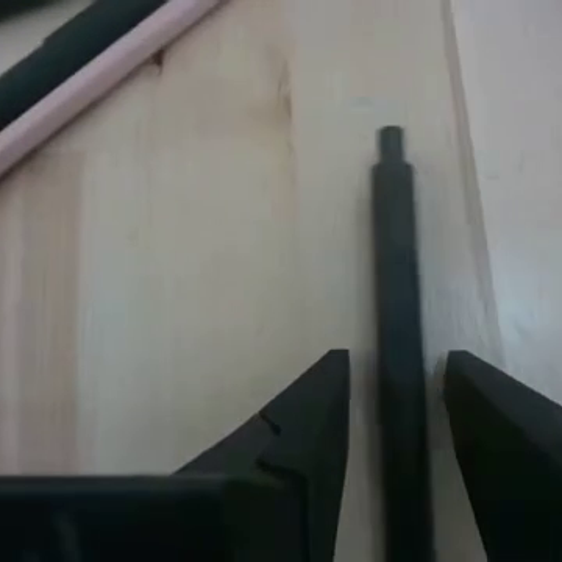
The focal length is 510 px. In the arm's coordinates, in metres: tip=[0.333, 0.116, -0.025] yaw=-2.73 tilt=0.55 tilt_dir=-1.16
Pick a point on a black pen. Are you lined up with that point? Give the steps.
Black pen: at (395, 297)
Going straight down, the gripper lands at: (400, 371)
Gap right in the image ≈ -0.002 m
Gap up in the image ≈ 0.014 m
Image right, in the arm's axes = (cos(yaw), sin(yaw)) = (cos(-2.73), sin(-2.73)) = (-0.916, -0.400)
Image up, in the arm's axes = (-sin(yaw), cos(yaw)) = (0.400, -0.916)
Move = gap right * image right + gap up * image up = -0.002 * (-0.916, -0.400) + 0.014 * (0.400, -0.916) = (0.007, -0.012) m
Goal = tip + move = (0.333, 0.116) + (0.007, -0.012) = (0.340, 0.104) m
Distance to move = sqrt(0.007^2 + (-0.012)^2) = 0.014 m
Lined up (within 0.02 m)? 0.014 < 0.02, so yes
